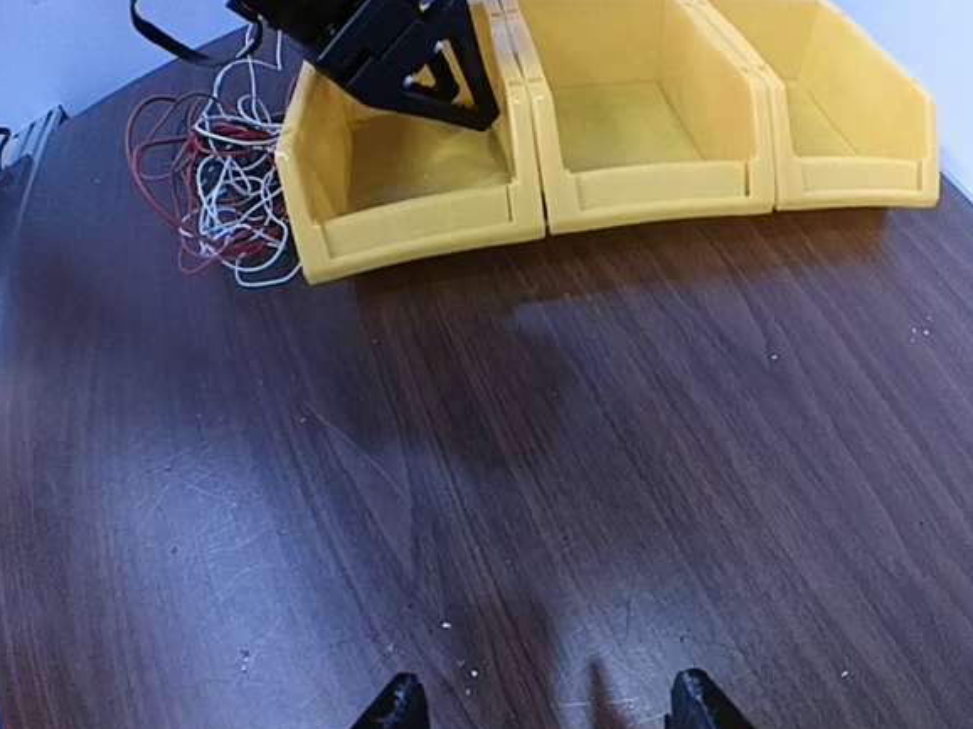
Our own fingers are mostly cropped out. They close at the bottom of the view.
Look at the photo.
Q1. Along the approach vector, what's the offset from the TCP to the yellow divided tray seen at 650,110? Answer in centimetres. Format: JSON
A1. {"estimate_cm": 33.2}

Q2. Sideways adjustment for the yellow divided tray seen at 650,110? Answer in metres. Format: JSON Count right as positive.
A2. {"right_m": 0.071}

